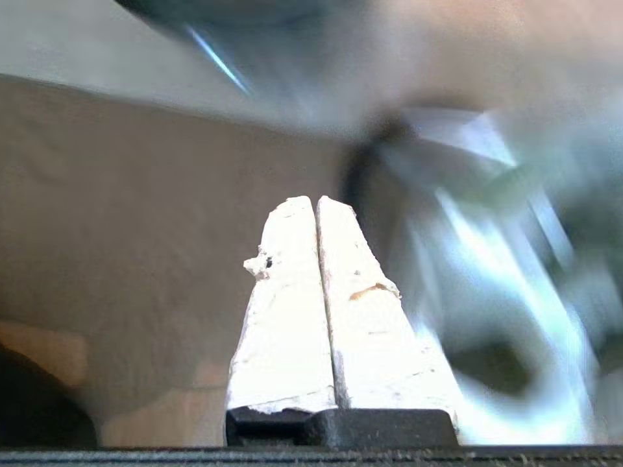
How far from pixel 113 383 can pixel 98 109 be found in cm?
42.2

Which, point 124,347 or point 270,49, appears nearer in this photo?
point 270,49

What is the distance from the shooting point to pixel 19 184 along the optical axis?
57.0 cm

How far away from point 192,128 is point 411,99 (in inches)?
11.54

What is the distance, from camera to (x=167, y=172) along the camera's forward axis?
56.9cm

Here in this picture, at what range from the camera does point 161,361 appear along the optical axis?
2.087 feet

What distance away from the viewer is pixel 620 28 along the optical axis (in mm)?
546

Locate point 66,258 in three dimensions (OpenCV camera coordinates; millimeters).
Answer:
(-367, 37, 596)

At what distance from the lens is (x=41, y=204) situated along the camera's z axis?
1.892 feet

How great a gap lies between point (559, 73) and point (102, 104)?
23.52 inches

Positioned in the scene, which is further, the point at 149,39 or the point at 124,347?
the point at 124,347

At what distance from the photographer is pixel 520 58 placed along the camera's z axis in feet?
1.802

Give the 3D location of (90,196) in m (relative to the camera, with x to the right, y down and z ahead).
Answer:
(-0.318, -0.053, 0.575)

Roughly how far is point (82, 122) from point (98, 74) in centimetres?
6.8

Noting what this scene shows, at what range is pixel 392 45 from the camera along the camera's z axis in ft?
1.779

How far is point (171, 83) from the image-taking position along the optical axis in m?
0.544
